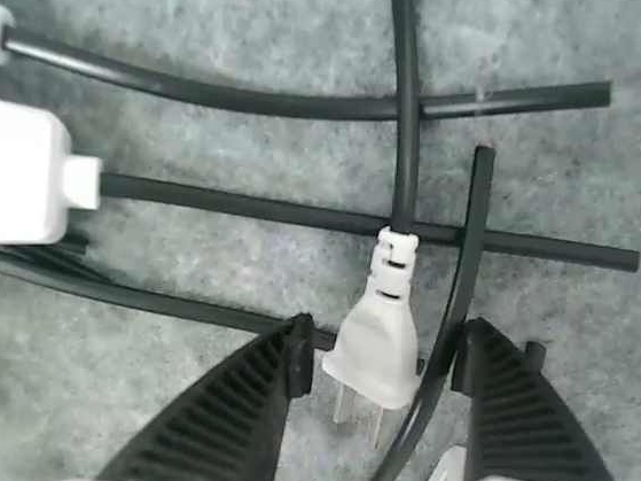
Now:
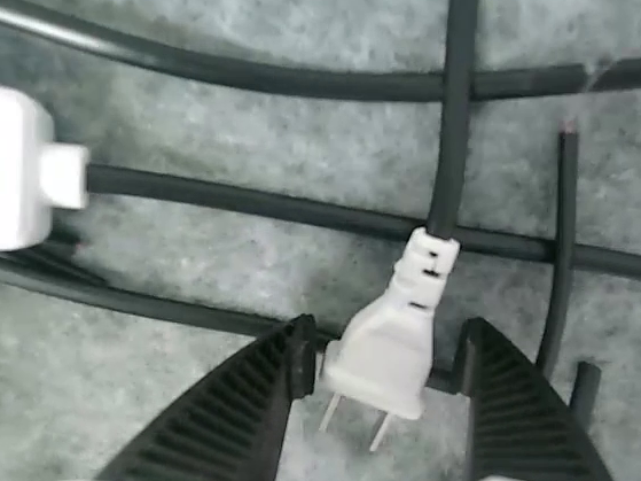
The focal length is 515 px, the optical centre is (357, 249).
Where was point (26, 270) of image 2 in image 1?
[40, 268]
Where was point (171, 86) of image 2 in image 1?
[172, 109]
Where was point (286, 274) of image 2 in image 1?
[269, 269]
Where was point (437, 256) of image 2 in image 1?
[397, 246]
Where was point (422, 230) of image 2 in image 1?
[387, 228]
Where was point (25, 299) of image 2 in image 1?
[38, 297]
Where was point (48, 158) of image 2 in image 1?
[69, 167]
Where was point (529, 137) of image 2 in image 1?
[468, 147]
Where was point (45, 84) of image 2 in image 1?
[66, 108]
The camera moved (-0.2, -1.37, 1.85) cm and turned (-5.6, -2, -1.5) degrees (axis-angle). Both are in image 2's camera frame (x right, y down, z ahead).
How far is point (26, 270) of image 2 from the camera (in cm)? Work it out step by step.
Same point in image 1: (40, 268)
Lens distortion: small
Corrected for the turn = (40, 268) rotated by (5.6, 2, 1.5) degrees = (64, 210)
Shift in y = 210 - 270 = -60 px
Pixels from centre = 210 - 249 = -39 px
Depth = (focal length * move down - pixels from centre * move ahead) / shift = (515 * (-1.37) - (-39) * 1.85) / (-60) = (-705.55 - (-72.15)) / (-60) = -633.4 / (-60) = 10.6 cm
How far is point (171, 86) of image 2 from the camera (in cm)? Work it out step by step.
Same point in image 1: (172, 109)
Lens distortion: small
Corrected for the turn = (172, 109) rotated by (5.6, 2, 1.5) degrees = (191, 51)
Shift in y = 51 - 86 = -35 px
Pixels from centre = 51 - 249 = -198 px
Depth = (focal length * move down - pixels from centre * move ahead) / shift = (515 * (-1.37) - (-198) * 1.85) / (-35) = (-705.55 - (-366.3)) / (-35) = -339.25 / (-35) = 9.7 cm
